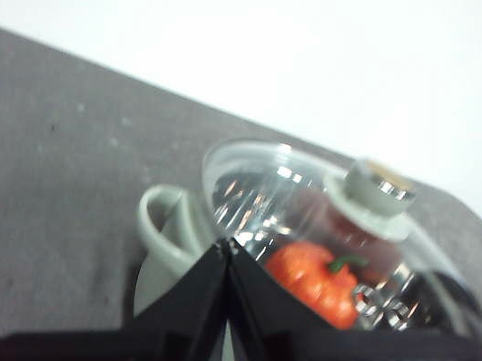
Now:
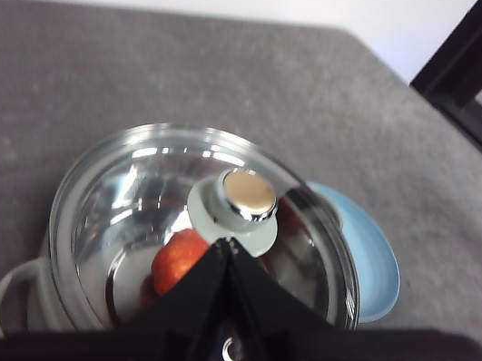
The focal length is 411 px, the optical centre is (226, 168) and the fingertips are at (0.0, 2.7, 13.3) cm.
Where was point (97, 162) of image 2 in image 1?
[232, 158]
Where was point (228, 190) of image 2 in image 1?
[368, 166]
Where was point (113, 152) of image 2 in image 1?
[246, 155]
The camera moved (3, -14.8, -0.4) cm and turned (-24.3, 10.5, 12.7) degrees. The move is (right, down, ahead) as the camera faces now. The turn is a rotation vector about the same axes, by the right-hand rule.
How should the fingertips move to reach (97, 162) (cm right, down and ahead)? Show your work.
Same point in image 1: (232, 158)
Lens distortion: small
Corrected for the turn = (232, 158) rotated by (24.3, -10.5, -12.7) degrees = (128, -23)
Parallax in y = -23 − 162 = -185 px
Pixels from centre = -23 − 168 = -191 px
Depth = (focal length × move down − pixels from centre × move ahead) ÷ parallax = (411 × (-14.8) − (-191) × (-0.4)) ÷ (-185) = (-6082.8 − 76.4) ÷ (-185) = -6159.2 ÷ (-185) = 33.3 cm
Right of the camera = (x − centre x) × depth ÷ focal length = (97 − 226) × 33.3 ÷ 411 = -10.5 cm
Down from the camera = (y − centre y) × depth ÷ focal length = (162 − 168) × 33.3 ÷ 411 = -0.5 cm
Offset = (right, down, depth) − fingertips = (-10.5, -0.5, 33.3) − (0.0, 2.7, 13.3) = (-10.5, -3.2, 20.0) cm
If I closed now, would that point be between the fingertips? no
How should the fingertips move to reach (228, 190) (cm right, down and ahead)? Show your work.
Same point in image 1: (368, 166)
Lens distortion: small
Corrected for the turn = (368, 166) rotated by (24.3, -10.5, -12.7) degrees = (274, -41)
Parallax in y = -41 − 190 = -231 px
Pixels from centre = -41 − 168 = -209 px
Depth = (focal length × move down − pixels from centre × move ahead) ÷ parallax = (411 × (-14.8) − (-209) × (-0.4)) ÷ (-231) = (-6082.8 − 83.6) ÷ (-231) = -6166.4 ÷ (-231) = 26.7 cm
Right of the camera = (x − centre x) × depth ÷ focal length = (228 − 226) × 26.7 ÷ 411 = 0.1 cm
Down from the camera = (y − centre y) × depth ÷ focal length = (190 − 168) × 26.7 ÷ 411 = 1.4 cm
Offset = (right, down, depth) − fingertips = (0.1, 1.4, 26.7) − (0.0, 2.7, 13.3) = (0.1, -1.3, 13.4) cm
If I closed now, would that point be between the fingertips? no
